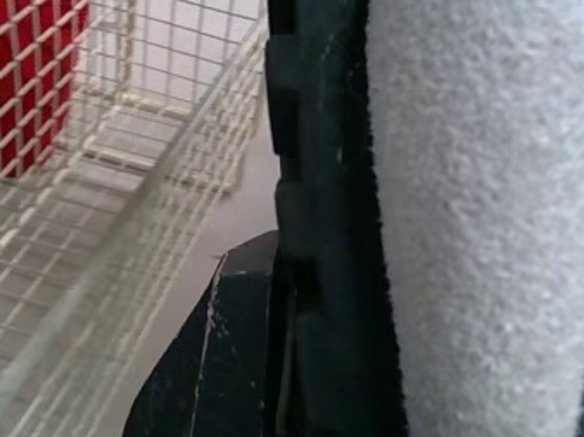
(1) How distant is the surface at (382, 287) from the surface at (44, 142), in centimeters? Reply in plain English.
Solution: Going straight from the surface at (44, 142) to the surface at (382, 287) covers 25.0 cm.
(2) Guess how far the surface at (116, 68) is from the lens. Give it in centimeters. Reply in plain English.
Solution: The camera sees the surface at (116, 68) at a depth of 33.0 cm.
(3) How far are the surface at (132, 427) and the surface at (45, 71) from each other, in centimeters? Reply in plain English.
Solution: A straight line from the surface at (132, 427) to the surface at (45, 71) would be 21.8 cm long.
(4) Please tell me the depth of the surface at (45, 71) as seen from the camera. Give it in centimeters. Reply in plain English.
Solution: The camera sees the surface at (45, 71) at a depth of 25.3 cm.
(5) If you stretched a string from the surface at (25, 31) straight to the surface at (116, 68), how long would it be, in centimeters? Reply in plain English.
Solution: The straight-line distance between the surface at (25, 31) and the surface at (116, 68) is 9.7 cm.
(6) How far is the surface at (132, 427) from where the picture was taken, in centimeters? Reply in plain English.
Solution: The surface at (132, 427) appears at a camera distance of 6.3 cm.
(7) Tell me how far into the scene the surface at (25, 31) sits, measured from the camera. Give it in centimeters. Reply in plain English.
Solution: The surface at (25, 31) lies at roughly 23.4 cm from the camera.
(8) Need depth of the surface at (382, 287) from the camera. Give it in centimeters. Reply in plain English.
Solution: The surface at (382, 287) has a depth from the camera of 5.8 cm.
